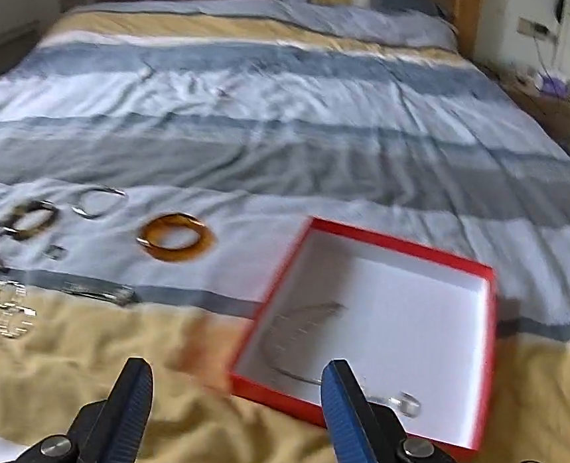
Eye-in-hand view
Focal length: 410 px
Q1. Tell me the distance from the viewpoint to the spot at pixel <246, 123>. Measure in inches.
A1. roughly 29 inches

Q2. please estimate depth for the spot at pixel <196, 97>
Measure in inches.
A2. roughly 33 inches

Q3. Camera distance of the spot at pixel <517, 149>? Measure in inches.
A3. roughly 28 inches

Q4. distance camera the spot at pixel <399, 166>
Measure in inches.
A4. roughly 24 inches

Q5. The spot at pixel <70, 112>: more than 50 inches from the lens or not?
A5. no

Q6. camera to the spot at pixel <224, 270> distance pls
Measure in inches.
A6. roughly 17 inches

